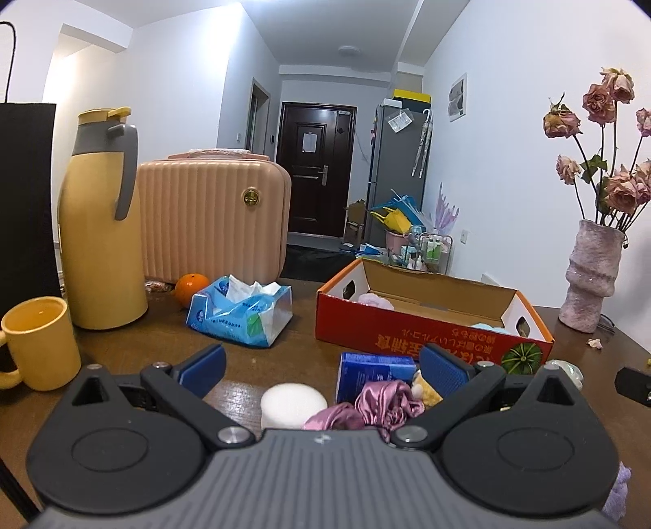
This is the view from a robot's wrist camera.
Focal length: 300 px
[request] How far does the camera sit from the red cardboard box at (411, 326) in m?
[reply] approx. 0.360 m
[request] Given the yellow thermos at (102, 228) and the crumpled pink satin cloth at (379, 403), return the one farther from the camera.
[reply] the yellow thermos
[request] How far from the camera would you say the blue packet at (374, 377) is in m?
[reply] approx. 0.279 m
[request] What's the depth to the white puff at (293, 403) in m?
[reply] approx. 0.243 m
[request] depth of the point at (114, 71)
Give it in m.
[reply] approx. 2.186 m
[request] Let me know the depth of the point at (160, 94). Give it in m.
[reply] approx. 2.286 m
[request] please estimate depth for the point at (224, 387)
Give it in m.
[reply] approx. 0.298 m
